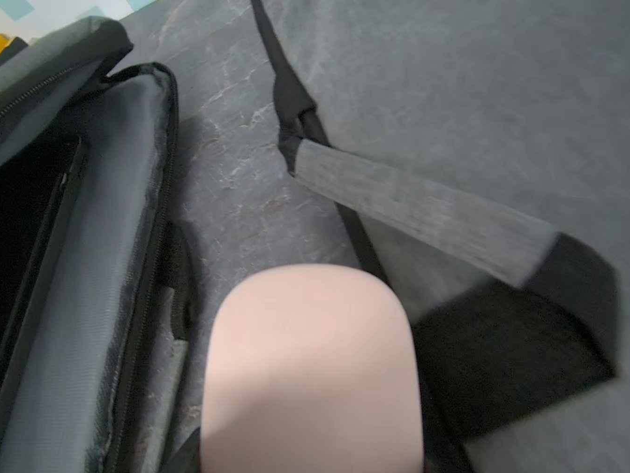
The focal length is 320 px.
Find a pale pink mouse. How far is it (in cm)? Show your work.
Location: (311, 390)
Endpoints: (201, 413), (421, 413)
Apparent size = 421 − 201 = 220 px
True size ≈ 5.9 cm
Depth = focal length × true size / apparent size = 320 × 5.9 / 220 = 8.6 cm
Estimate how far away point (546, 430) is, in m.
0.093
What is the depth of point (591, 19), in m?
0.123
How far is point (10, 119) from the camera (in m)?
0.155
